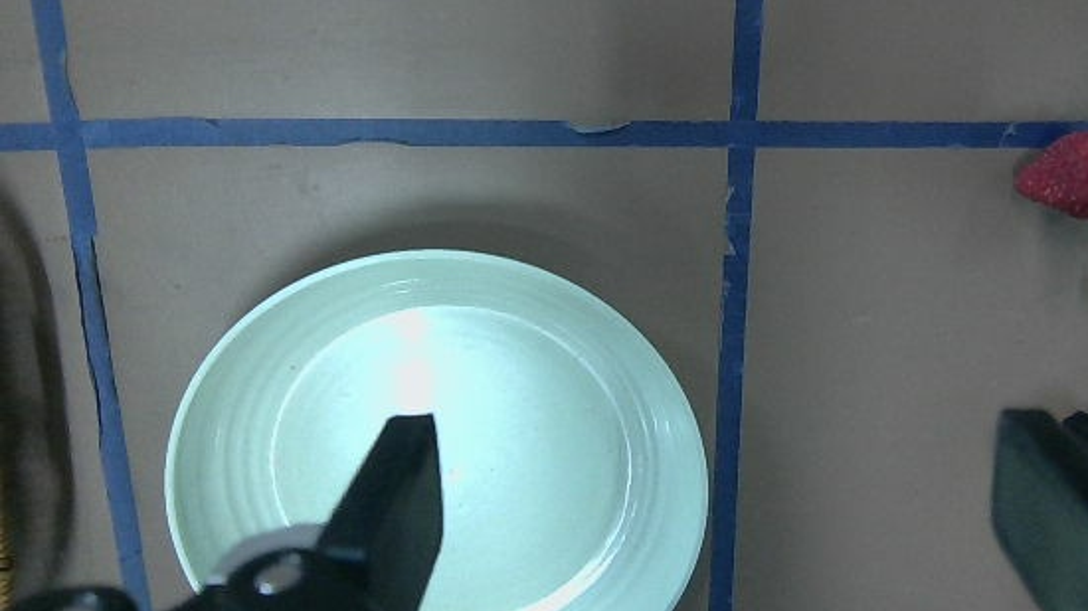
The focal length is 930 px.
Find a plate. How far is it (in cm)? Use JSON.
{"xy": [574, 471], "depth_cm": 36.2}
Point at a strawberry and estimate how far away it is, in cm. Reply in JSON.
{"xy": [1079, 176], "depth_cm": 32.5}
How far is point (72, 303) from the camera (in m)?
0.339
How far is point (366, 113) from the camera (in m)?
0.327
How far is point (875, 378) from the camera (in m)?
0.367
